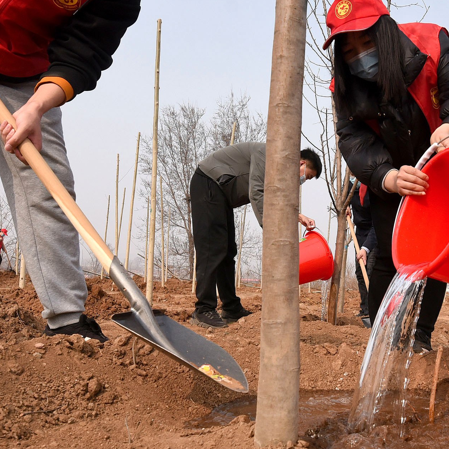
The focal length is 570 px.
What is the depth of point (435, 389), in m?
2.080
